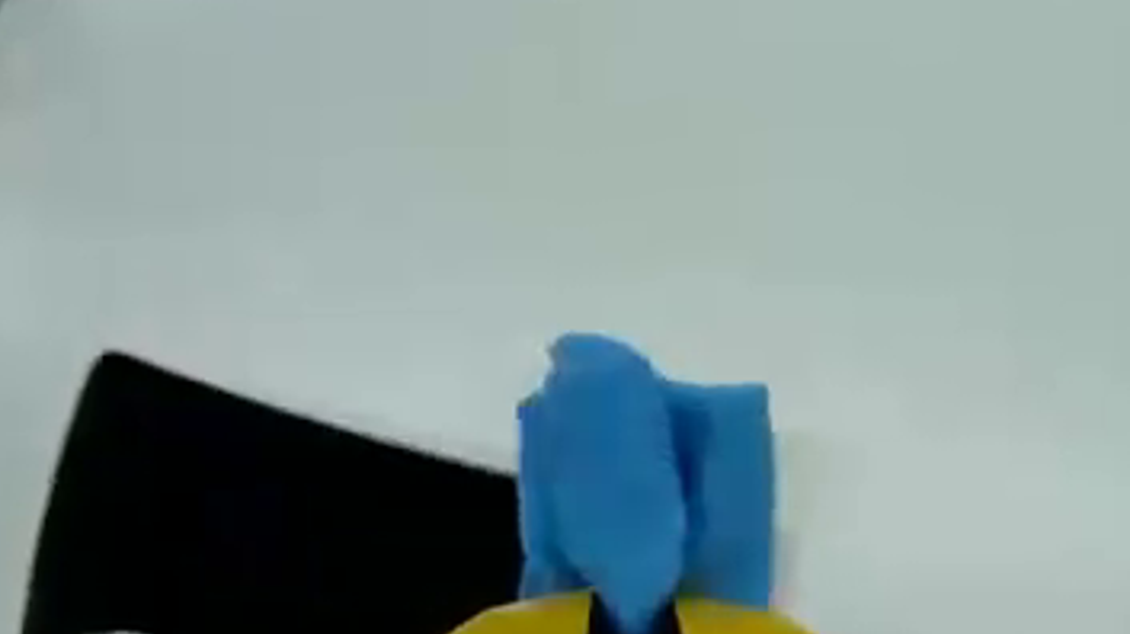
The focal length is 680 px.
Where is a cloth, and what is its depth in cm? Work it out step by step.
Position in the image: (645, 469)
Endpoints: (520, 485), (773, 485)
Span in the image = 773 - 520 = 253 px
Real span ≈ 4.4 cm
Distance from the camera = focal length × real span / span in the image = 680 × 4.4 / 253 = 11.8 cm
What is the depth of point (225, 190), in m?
0.217
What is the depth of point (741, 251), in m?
0.162
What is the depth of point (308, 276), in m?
0.189
